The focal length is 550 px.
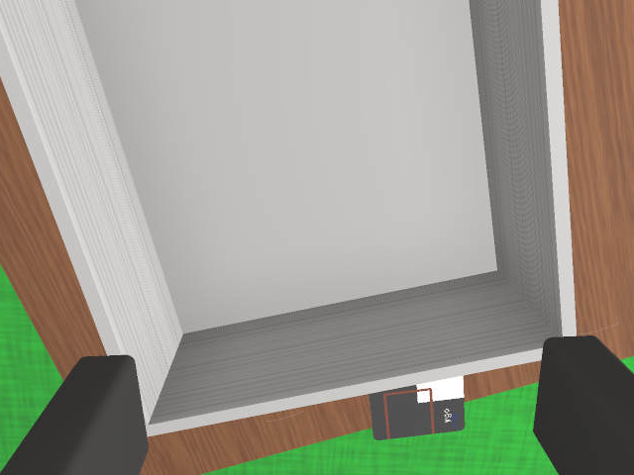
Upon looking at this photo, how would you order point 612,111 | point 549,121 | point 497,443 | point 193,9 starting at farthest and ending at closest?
point 497,443
point 612,111
point 193,9
point 549,121

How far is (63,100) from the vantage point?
20.9 cm

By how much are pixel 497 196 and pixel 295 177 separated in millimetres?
97

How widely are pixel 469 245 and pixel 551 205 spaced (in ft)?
0.277

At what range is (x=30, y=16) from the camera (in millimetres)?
196

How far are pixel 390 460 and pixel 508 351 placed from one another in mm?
146

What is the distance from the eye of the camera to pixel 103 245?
21.8 centimetres

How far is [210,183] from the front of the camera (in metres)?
0.270

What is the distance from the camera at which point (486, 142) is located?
26.3 centimetres

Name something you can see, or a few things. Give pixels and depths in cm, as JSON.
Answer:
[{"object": "bin", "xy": [299, 188], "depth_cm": 27.2}]

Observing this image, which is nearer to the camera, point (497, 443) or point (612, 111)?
point (612, 111)

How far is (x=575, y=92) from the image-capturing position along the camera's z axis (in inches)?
10.43

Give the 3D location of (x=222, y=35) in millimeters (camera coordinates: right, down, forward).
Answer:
(-42, -91, 248)

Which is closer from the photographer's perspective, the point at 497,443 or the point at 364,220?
the point at 364,220

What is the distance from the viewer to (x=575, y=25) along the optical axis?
0.255m

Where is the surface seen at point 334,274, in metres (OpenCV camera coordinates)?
(0.009, 0.019, 0.288)

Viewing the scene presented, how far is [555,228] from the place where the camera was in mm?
204

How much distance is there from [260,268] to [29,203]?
11.8 cm
